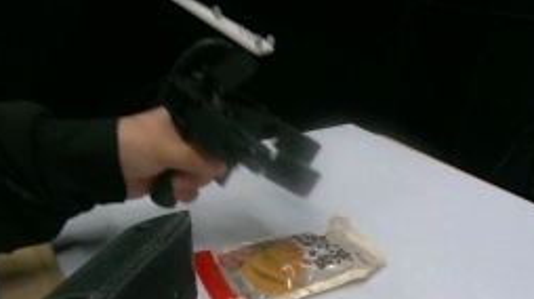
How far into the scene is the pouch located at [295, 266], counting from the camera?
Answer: Close to 15 in.
